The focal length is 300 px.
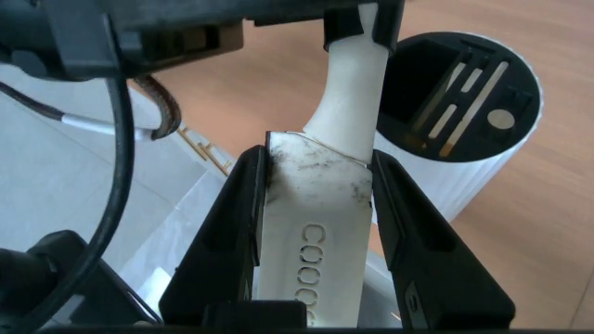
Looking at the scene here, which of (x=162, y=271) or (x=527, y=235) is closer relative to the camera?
(x=527, y=235)

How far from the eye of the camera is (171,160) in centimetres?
116.5

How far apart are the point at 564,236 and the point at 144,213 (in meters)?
1.25

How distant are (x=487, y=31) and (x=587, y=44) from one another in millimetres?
149

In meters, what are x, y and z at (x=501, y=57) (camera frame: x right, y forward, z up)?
(0.165, 0.239, 0.089)

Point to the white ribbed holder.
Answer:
(496, 162)

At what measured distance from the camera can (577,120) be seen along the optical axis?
0.44 metres

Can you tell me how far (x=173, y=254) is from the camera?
1.24m

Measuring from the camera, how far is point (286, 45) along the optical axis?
2.133ft

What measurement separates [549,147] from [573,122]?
6.0cm

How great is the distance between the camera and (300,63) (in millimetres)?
613

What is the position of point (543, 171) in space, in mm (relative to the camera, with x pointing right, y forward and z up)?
(345, 415, -5)

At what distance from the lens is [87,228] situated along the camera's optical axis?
1.09m

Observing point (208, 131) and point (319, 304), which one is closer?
point (319, 304)

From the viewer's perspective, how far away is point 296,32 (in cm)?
66.6

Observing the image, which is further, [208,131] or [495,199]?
[208,131]

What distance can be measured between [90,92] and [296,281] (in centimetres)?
94.5

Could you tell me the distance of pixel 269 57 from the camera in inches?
25.28
